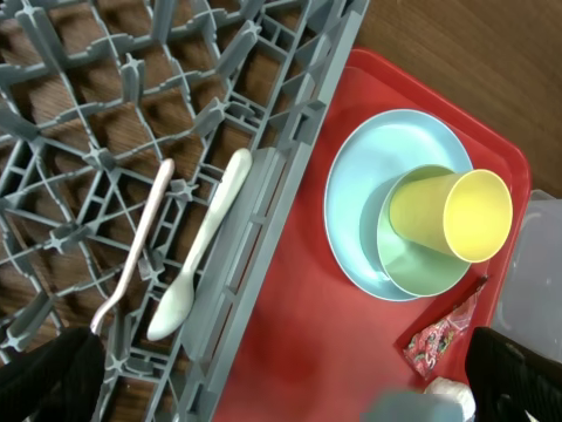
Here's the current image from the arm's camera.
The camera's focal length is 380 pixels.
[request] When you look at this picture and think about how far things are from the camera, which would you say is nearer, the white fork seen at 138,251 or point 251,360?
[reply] the white fork seen at 138,251
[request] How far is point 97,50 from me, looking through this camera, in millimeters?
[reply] around 264 mm
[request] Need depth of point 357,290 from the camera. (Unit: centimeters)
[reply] around 37.3 cm
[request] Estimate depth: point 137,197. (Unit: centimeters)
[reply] around 29.0 cm
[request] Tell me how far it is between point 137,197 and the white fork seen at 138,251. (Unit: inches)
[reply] around 1.8 in
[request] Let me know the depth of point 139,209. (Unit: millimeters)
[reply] around 288 mm
